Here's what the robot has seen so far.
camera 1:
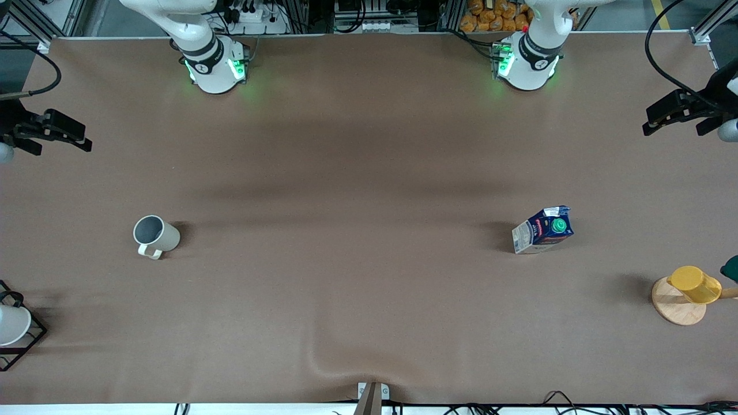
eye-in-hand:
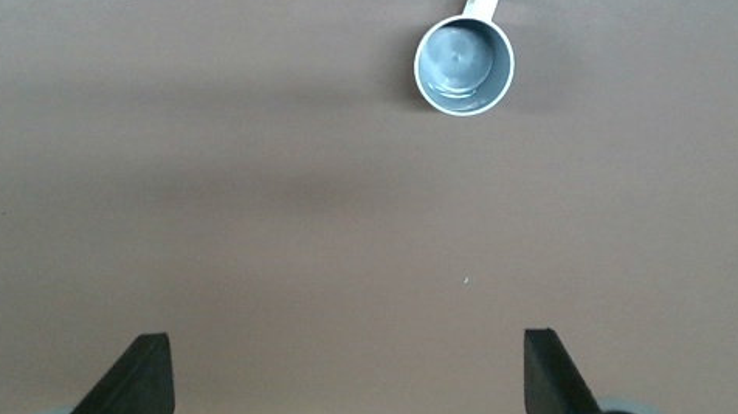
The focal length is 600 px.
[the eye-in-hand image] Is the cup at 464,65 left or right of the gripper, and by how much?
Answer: Right: 3.4 inches
